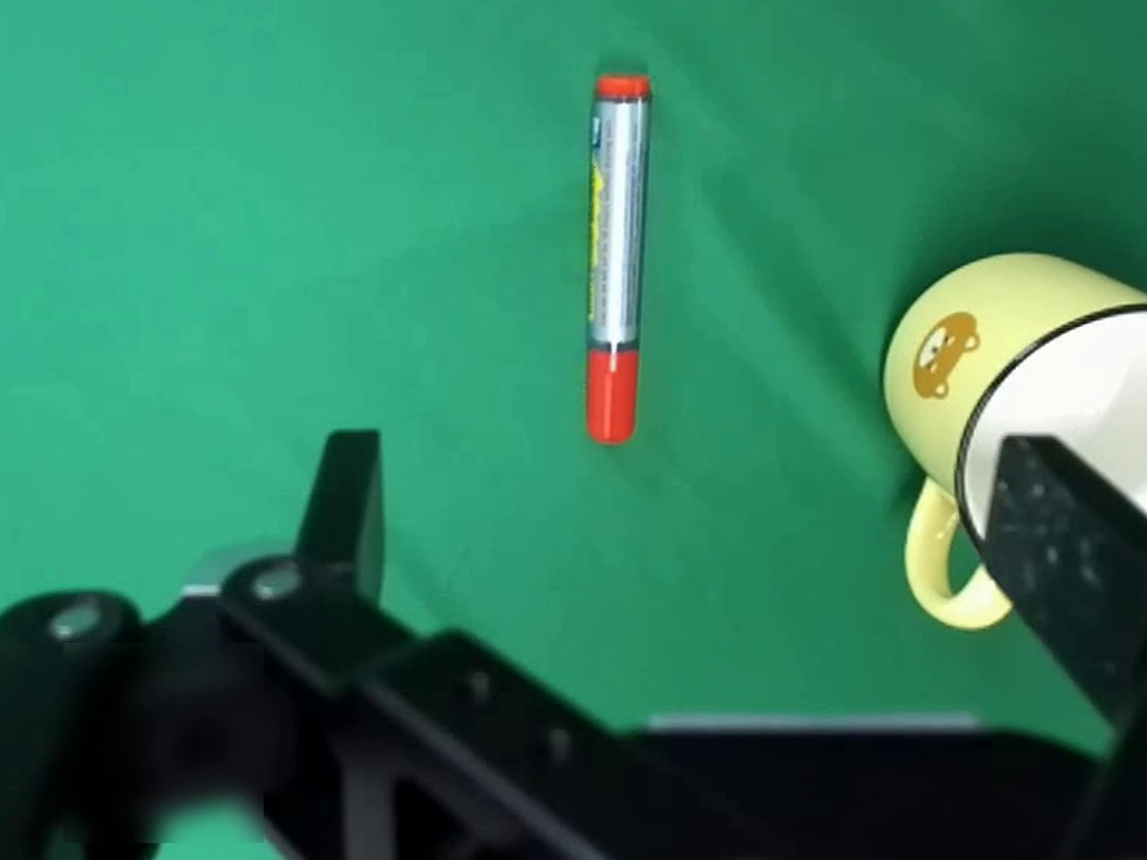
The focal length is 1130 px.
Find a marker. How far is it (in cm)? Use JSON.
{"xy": [622, 105], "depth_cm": 36.8}
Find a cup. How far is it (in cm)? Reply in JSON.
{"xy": [1033, 352], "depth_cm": 32.2}
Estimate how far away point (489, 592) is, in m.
0.44
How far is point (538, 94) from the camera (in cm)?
37.6
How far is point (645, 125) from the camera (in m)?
0.37
